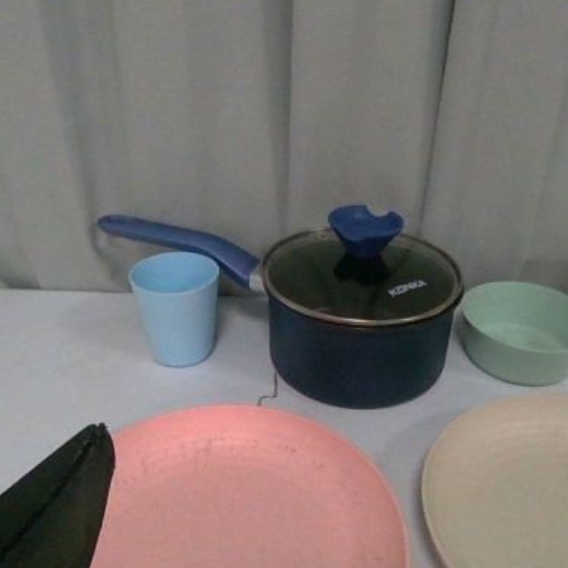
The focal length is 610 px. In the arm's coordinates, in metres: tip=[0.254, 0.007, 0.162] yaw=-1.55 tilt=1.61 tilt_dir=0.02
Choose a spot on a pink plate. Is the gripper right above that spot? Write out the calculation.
Pink plate: pixel (239, 535)
Spot straight below the gripper: below the image
Offset right in the image ≈ -0.033 m
Offset up in the image ≈ 0.194 m
Image right, in the arm's axes = (cos(yaw), sin(yaw)) = (cos(-1.55), sin(-1.55)) = (0.021, -1.000)
Image up, in the arm's axes = (-sin(yaw), cos(yaw)) = (1.000, 0.021)
Move = offset right * image right + offset up * image up = -0.033 * (0.021, -1.000) + 0.194 * (1.000, 0.021) = (0.193, 0.037) m
Target = tip + move = (0.254, 0.007) + (0.193, 0.037) = (0.447, 0.044) m
Distance to move = sqrt(0.193^2 + 0.037^2) = 0.197 m
Lined up (within 0.02 m)? 0.197 >= 0.02, so no
